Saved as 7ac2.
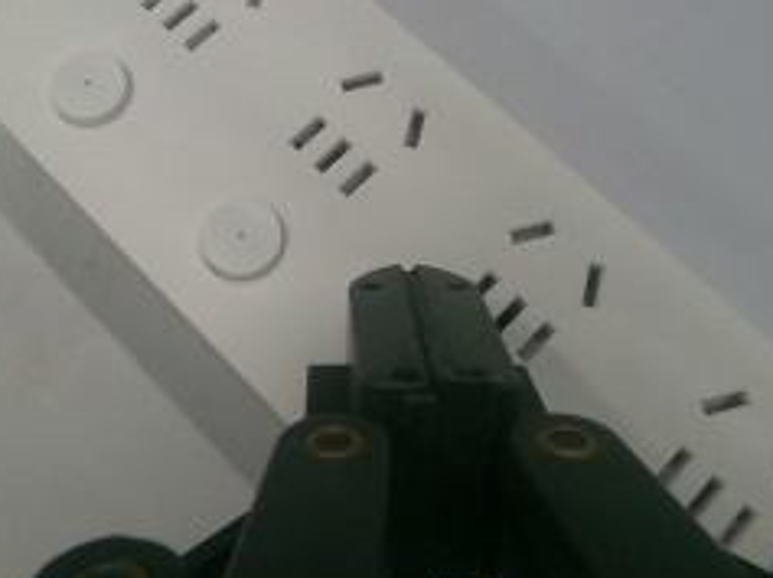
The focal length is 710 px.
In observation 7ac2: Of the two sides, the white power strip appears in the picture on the left.
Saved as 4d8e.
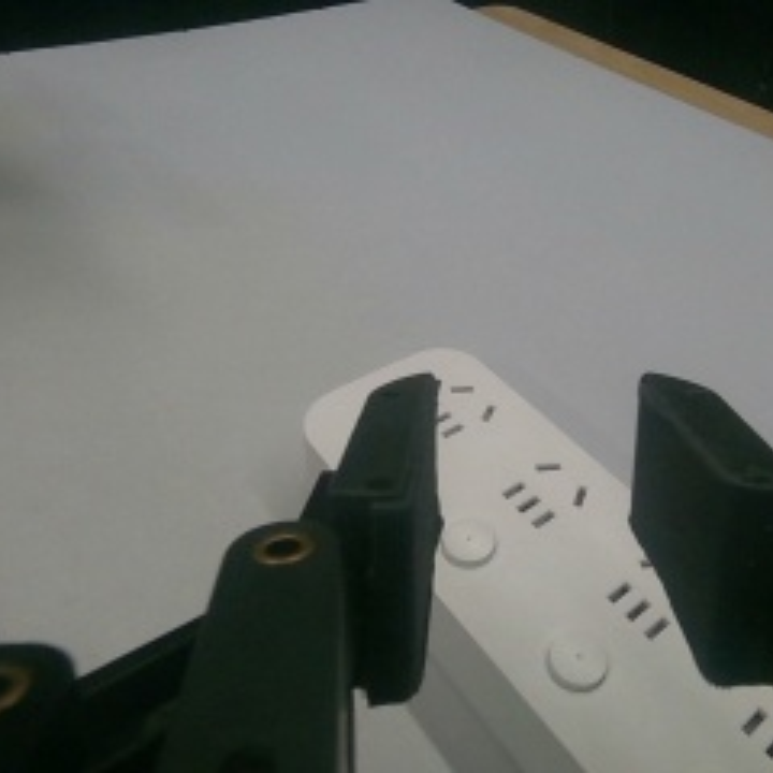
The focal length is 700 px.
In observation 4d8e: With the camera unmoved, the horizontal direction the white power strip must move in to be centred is left.
